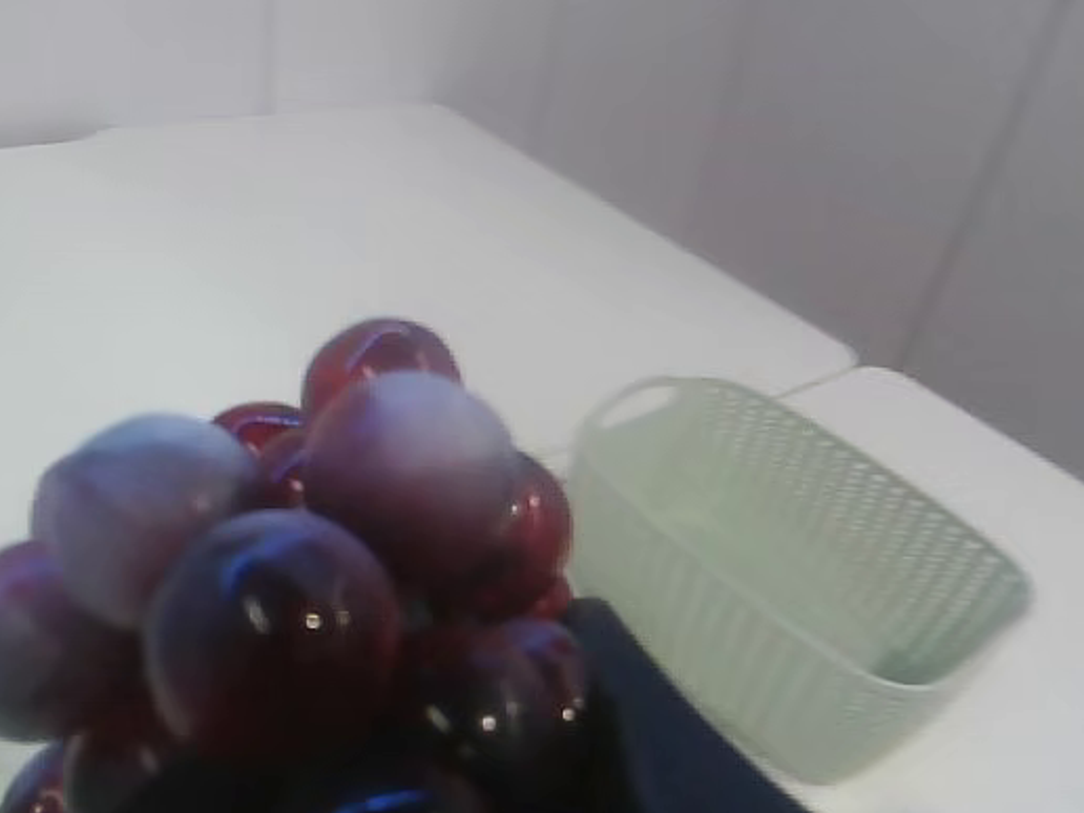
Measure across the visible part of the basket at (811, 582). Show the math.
Actual size ≈ 21.5 cm
Edge pixels: (602, 408), (937, 708)
Size in pixels = sqrt((937 - 602)^2 + (708 - 408)^2) = 450 px
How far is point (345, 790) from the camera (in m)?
0.08
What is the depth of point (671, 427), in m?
0.59
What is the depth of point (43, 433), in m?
0.57
